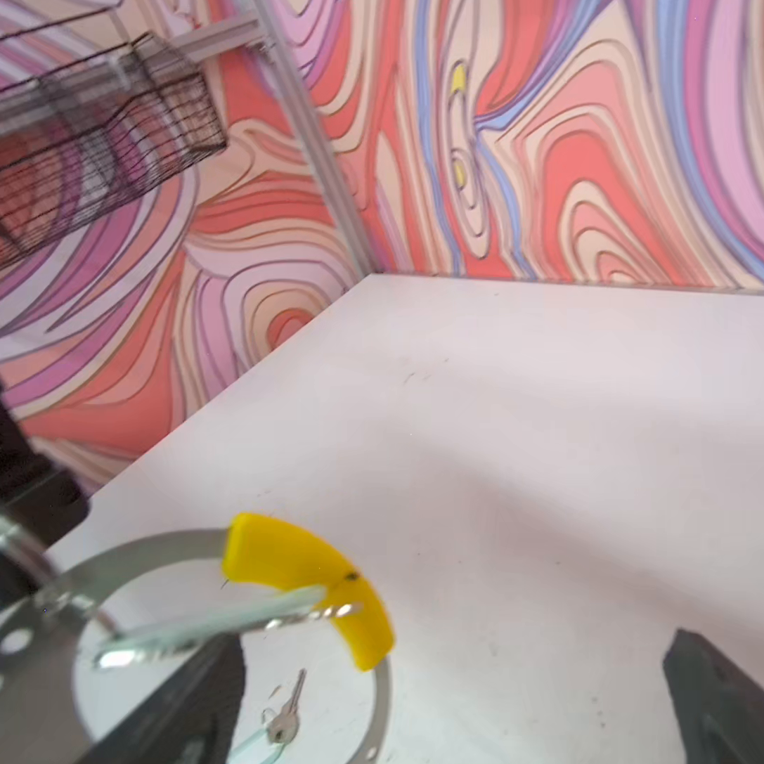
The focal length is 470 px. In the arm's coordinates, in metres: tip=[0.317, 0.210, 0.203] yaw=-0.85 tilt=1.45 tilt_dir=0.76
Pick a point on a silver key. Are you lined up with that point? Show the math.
Silver key: at (282, 727)
Where the gripper would land if lowered vertically: below the image
Error right in the image ≈ -0.171 m
Error up in the image ≈ 0.085 m
Image right, in the arm's axes = (cos(yaw), sin(yaw)) = (cos(-0.85), sin(-0.85)) = (0.660, -0.751)
Image up, in the arm's axes = (-sin(yaw), cos(yaw)) = (0.751, 0.660)
Move = error right × image right + error up × image up = -0.171 × (0.660, -0.751) + 0.085 × (0.751, 0.660) = (-0.049, 0.185) m
New position = tip + move = (0.317, 0.210) + (-0.049, 0.185) = (0.268, 0.395) m
Distance to move = √((-0.049)² + 0.185²) = 0.191 m
Lined up (within 0.02 m)? 0.191 ≥ 0.02, so no
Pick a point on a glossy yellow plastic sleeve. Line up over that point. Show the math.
Glossy yellow plastic sleeve: at (277, 554)
Where the gripper would land if lowered vertically: below the image
Error right in the image ≈ -0.048 m
Error up in the image ≈ 0.036 m
Image right, in the arm's axes = (cos(yaw), sin(yaw)) = (cos(-0.85), sin(-0.85)) = (0.660, -0.751)
Image up, in the arm's axes = (-sin(yaw), cos(yaw)) = (0.751, 0.660)
Move = error right × image right + error up × image up = -0.048 × (0.660, -0.751) + 0.036 × (0.751, 0.660) = (-0.005, 0.060) m
New position = tip + move = (0.317, 0.210) + (-0.005, 0.060) = (0.312, 0.270) m
Distance to move = √((-0.005)² + 0.060²) = 0.060 m
Lined up already (within 0.02 m)? 0.060 ≥ 0.02, so no
